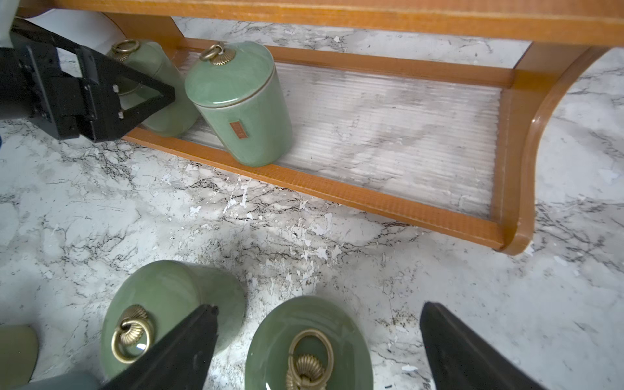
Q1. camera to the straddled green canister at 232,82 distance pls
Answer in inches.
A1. 6.7

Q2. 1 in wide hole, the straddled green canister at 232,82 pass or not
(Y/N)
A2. N

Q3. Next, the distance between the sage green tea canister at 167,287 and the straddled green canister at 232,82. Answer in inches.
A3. 5.8

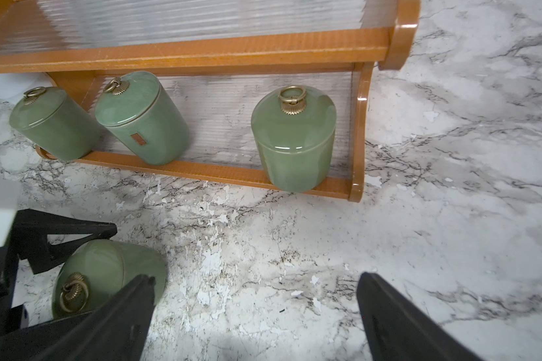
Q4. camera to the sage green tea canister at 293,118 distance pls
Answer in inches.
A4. 7.3

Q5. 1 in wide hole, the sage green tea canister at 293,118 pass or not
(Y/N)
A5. N

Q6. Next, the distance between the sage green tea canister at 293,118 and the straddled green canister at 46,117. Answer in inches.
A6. 12.2

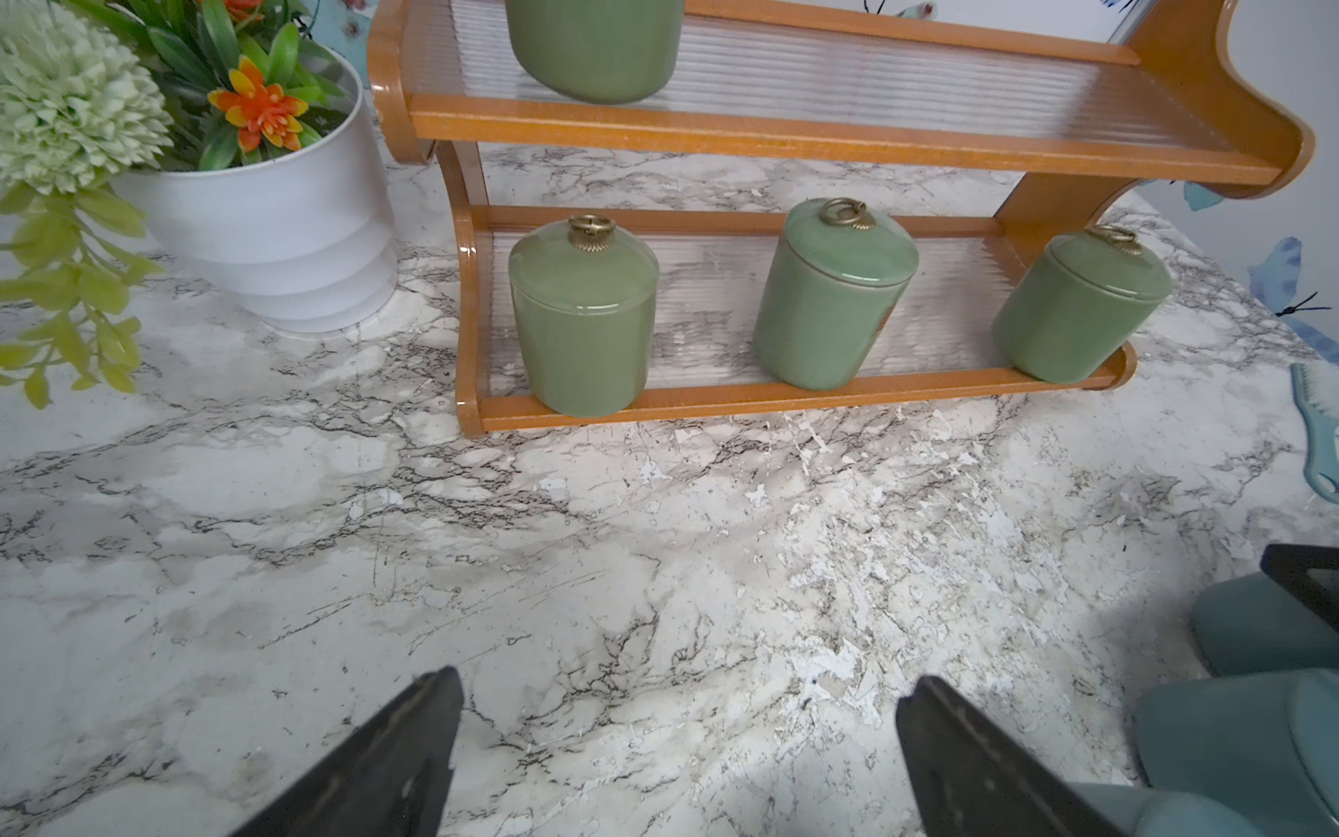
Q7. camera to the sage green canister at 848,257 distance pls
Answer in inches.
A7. 9.9

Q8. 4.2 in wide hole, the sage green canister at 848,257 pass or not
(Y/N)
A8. Y

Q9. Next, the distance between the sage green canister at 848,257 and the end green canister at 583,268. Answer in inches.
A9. 5.5

